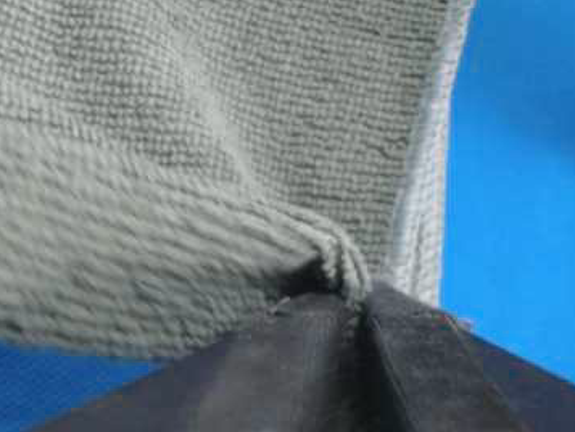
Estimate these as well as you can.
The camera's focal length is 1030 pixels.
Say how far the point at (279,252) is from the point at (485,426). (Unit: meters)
Somewhere around 0.075 meters.
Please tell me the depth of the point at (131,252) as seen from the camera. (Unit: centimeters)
Somewhere near 15.5 centimeters.
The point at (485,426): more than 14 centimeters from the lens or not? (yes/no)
no
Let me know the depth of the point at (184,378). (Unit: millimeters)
The depth is 99 millimeters.
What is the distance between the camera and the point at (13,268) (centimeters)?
It's roughly 15.4 centimeters from the lens.
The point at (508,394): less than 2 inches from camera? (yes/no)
no
